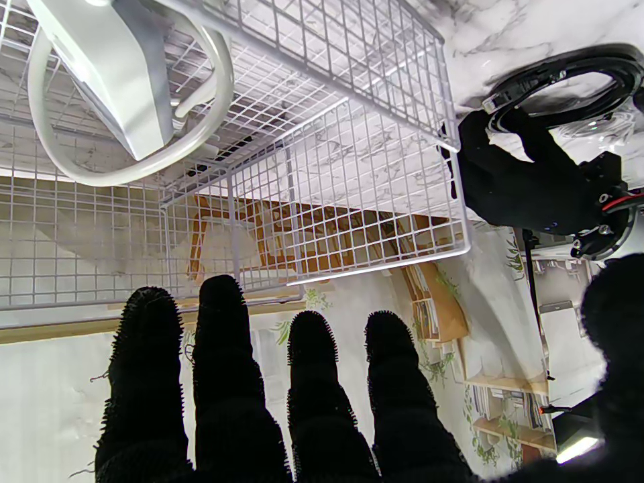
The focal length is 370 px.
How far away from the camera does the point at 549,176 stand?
0.33 metres

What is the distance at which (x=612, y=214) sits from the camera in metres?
0.34

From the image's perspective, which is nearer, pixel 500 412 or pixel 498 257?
pixel 500 412

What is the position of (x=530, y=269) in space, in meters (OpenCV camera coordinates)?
(0.817, 0.109, 1.409)

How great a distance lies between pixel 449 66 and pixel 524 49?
5.6cm

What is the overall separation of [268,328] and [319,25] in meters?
0.64

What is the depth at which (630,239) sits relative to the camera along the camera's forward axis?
334mm

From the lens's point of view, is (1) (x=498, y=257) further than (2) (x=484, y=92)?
Yes

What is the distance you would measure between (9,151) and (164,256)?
35.2cm

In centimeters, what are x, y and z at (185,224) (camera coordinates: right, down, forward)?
(-27.7, -3.5, 75.5)

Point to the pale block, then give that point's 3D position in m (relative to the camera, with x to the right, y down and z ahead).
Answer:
(113, 74), at (-0.073, -0.058, 0.130)

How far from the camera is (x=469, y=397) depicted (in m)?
1.13

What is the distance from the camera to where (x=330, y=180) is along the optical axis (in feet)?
1.83

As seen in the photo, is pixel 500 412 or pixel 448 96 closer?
pixel 448 96

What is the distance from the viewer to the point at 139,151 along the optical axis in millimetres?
169

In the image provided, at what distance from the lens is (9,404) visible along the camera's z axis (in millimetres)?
526

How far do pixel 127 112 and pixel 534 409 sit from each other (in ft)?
5.13

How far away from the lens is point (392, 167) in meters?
0.53
